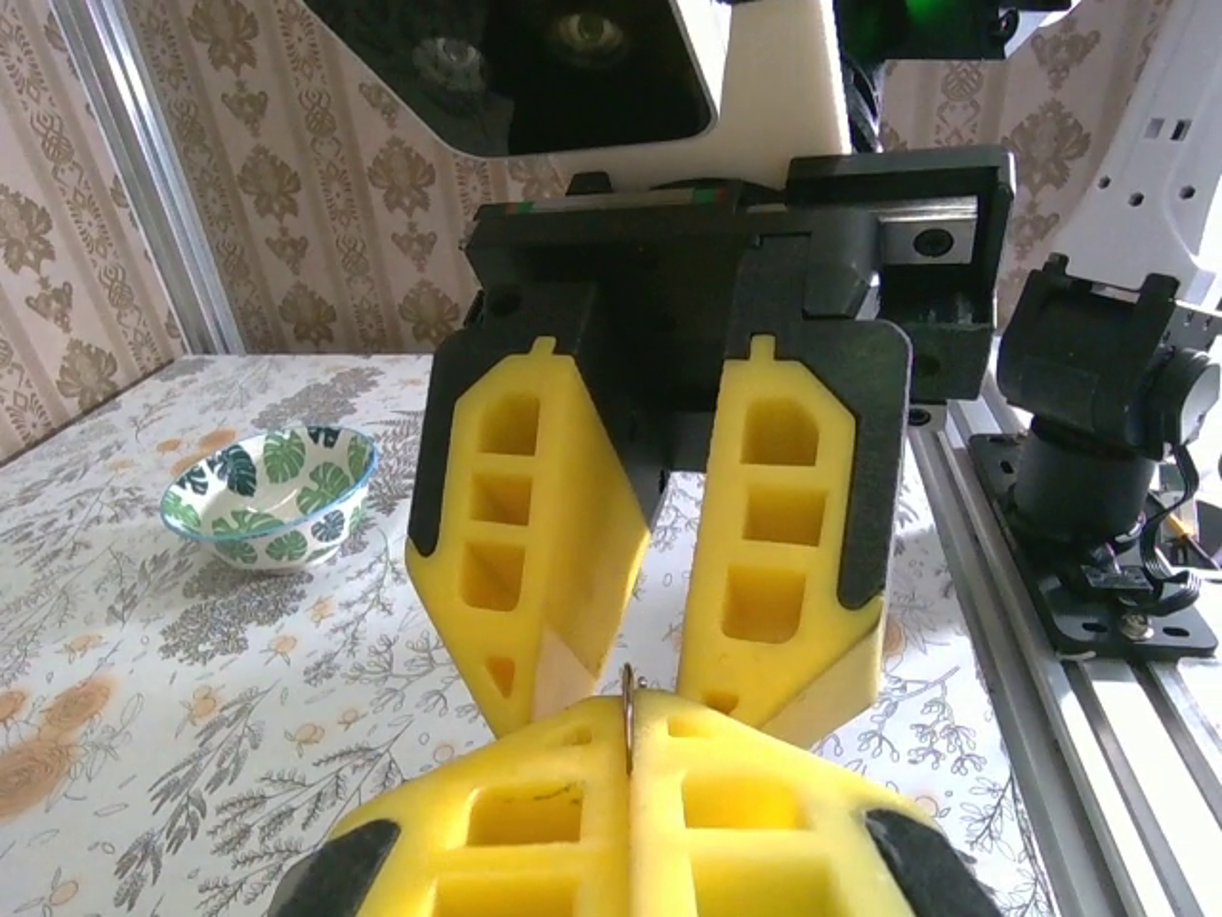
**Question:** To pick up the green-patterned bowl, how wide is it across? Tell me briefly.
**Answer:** About 0.118 meters.

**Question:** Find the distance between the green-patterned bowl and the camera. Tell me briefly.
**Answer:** About 0.483 meters from the camera.

